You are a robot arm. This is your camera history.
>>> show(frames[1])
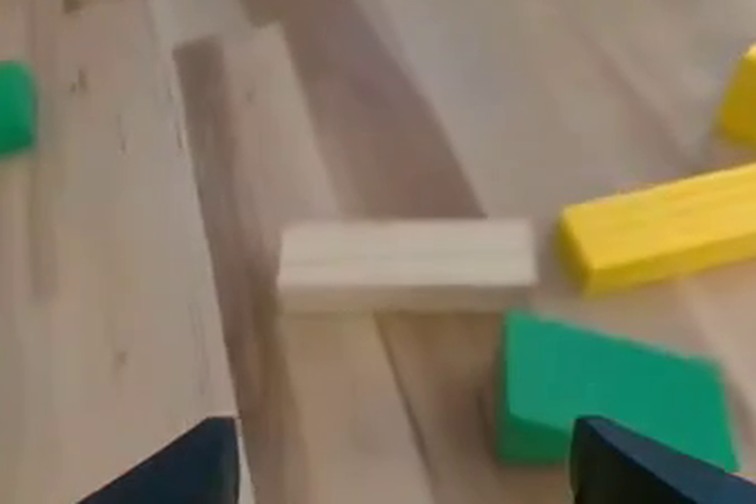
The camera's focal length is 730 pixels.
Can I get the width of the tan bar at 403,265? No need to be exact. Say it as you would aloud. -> twenty-six millimetres
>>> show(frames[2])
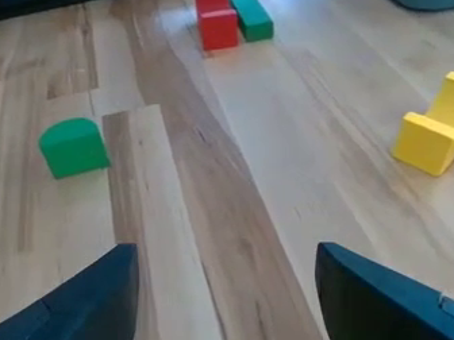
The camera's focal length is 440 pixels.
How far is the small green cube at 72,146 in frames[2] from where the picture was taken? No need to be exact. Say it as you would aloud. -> two hundred seventy-three millimetres
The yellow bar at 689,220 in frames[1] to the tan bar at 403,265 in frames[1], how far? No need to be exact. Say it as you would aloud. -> eighty-two millimetres
